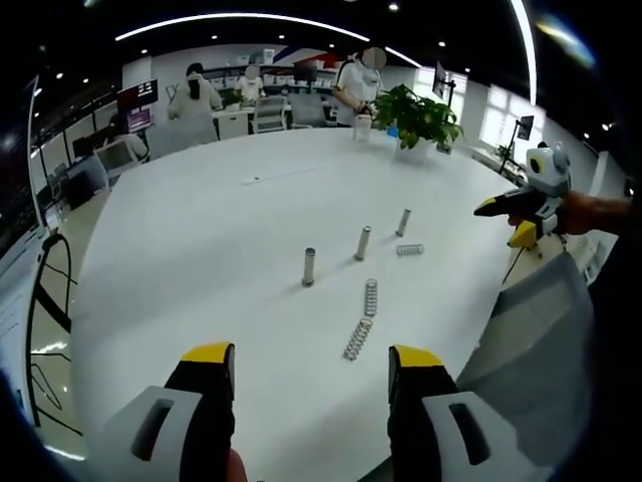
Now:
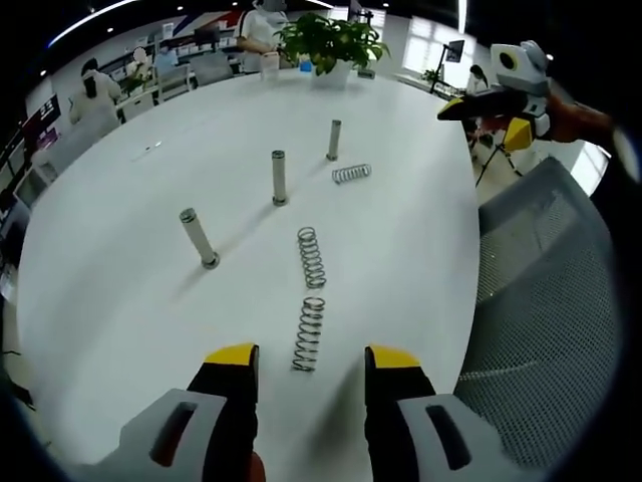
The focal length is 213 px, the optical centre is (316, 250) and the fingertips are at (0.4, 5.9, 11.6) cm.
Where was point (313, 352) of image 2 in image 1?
[357, 350]
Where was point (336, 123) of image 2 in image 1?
[407, 211]
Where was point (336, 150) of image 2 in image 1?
[403, 228]
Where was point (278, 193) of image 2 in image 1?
[359, 253]
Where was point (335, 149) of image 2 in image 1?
[403, 228]
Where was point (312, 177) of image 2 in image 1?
[383, 246]
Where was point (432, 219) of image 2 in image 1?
[456, 296]
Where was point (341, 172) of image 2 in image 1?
[403, 247]
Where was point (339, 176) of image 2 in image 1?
[401, 250]
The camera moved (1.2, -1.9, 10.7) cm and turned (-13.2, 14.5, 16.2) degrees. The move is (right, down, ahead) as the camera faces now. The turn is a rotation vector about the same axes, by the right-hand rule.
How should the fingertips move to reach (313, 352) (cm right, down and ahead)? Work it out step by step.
Same point in image 1: (357, 350)
Lens distortion: small
With the camera's turn undone = (357, 350) rotated by (13.2, -14.5, -16.2) degrees = (319, 287)
Parallax in y = 287 − 352 = -65 px
Pixels from centre = 287 − 250 = 37 px
Depth = (focal length × move down − pixels from centre × move ahead) / parallax = (213 × (-1.9) − 37 × 10.7) / (-65) = (-404.7 − 395.9) / (-65) = -800.6 / (-65) = 12.3 cm
Right of the camera ≈ -0.1 cm
Down from the camera ≈ 6.4 cm
Offset = (right, down, depth) − fingertips = (-0.1, 6.4, 12.3) − (0.4, 5.9, 11.6) = (-0.5, 0.5, 0.7) cm
Between the fingers? maybe
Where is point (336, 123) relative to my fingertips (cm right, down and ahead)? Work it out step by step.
Same point in image 1: (407, 211)
Lens distortion: too large to triangulate
Depth by eye ≈ 23.1 cm
Right of the camera ≈ 2.6 cm
Down from the camera ≈ -16.0 cm
Offset = (right, down, depth) − fingertips = (2.6, -16.0, 23.1) − (0.4, 5.9, 11.6) = (2.2, -21.9, 11.5) cm
Between the fingers? no
